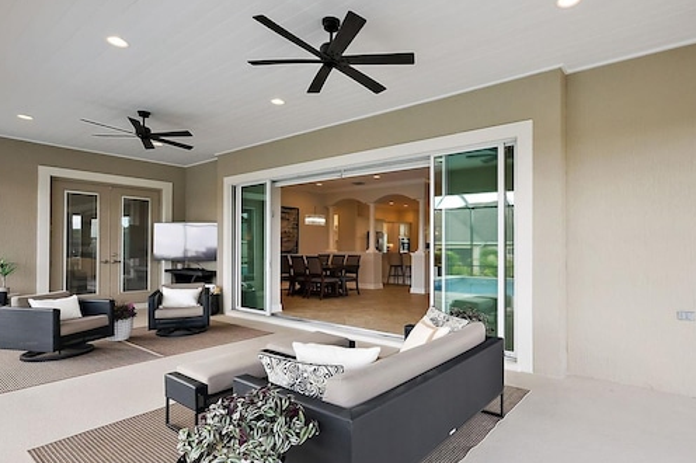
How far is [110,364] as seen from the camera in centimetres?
450

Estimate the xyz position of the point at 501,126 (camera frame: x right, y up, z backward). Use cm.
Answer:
(166, 112, -416)

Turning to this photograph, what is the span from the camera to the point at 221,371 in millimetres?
2765

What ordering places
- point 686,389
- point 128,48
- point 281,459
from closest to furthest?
point 281,459, point 686,389, point 128,48

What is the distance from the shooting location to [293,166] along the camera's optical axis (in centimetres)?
656

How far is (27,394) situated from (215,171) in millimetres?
5599

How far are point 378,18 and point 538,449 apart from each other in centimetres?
329

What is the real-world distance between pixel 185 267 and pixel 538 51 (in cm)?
777

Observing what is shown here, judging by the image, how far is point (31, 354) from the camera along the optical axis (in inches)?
189

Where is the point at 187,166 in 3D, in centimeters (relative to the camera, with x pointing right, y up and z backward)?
(-350, 142, -929)

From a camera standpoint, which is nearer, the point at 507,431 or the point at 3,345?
the point at 507,431

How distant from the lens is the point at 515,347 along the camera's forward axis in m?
3.96

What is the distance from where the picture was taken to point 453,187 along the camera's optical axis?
4.64 meters

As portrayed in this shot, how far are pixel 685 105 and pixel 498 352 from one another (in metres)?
2.80

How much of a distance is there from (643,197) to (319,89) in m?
3.12

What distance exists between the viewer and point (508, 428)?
269 centimetres

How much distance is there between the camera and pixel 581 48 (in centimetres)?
347

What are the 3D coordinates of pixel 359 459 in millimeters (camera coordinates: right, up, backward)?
(55, -936, -1592)

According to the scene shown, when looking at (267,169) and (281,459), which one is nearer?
(281,459)

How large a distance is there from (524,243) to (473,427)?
198 cm

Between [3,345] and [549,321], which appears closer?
[549,321]

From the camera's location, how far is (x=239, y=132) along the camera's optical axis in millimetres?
6611

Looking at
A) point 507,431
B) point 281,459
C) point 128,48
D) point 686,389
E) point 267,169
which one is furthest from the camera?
point 267,169
